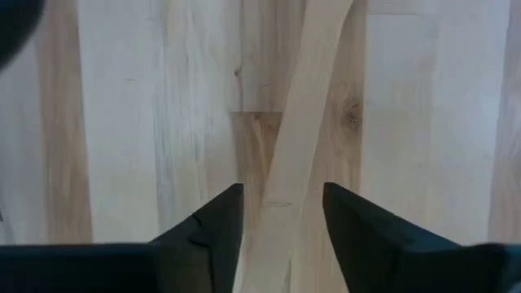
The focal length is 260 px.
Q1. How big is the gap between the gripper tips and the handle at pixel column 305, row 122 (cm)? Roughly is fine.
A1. 7

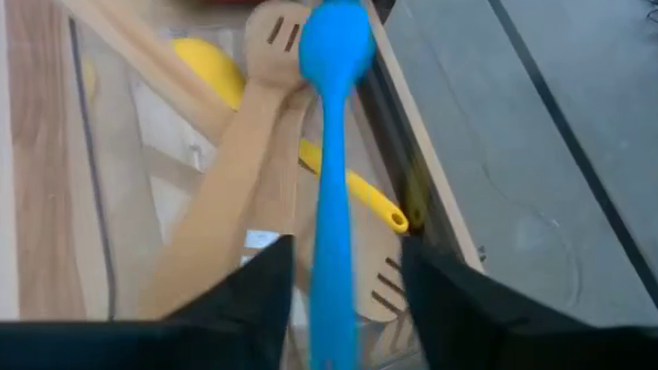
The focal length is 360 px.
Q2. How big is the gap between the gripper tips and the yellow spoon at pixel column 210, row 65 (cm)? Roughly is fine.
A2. 19

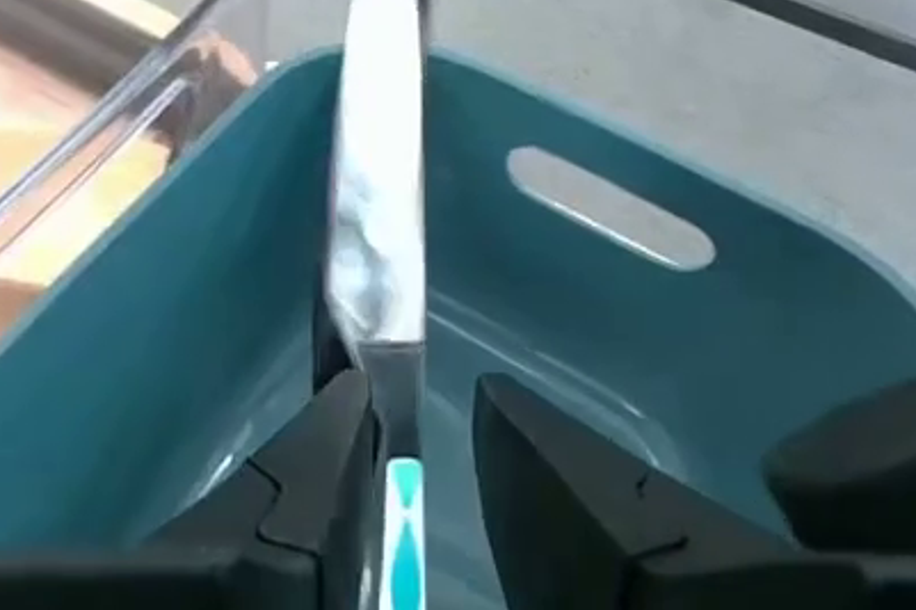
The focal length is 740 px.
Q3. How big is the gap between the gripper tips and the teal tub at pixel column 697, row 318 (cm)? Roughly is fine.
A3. 9

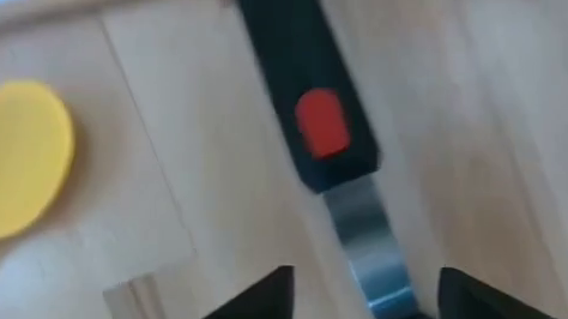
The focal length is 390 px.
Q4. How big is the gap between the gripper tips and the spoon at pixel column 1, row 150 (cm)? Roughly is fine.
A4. 14

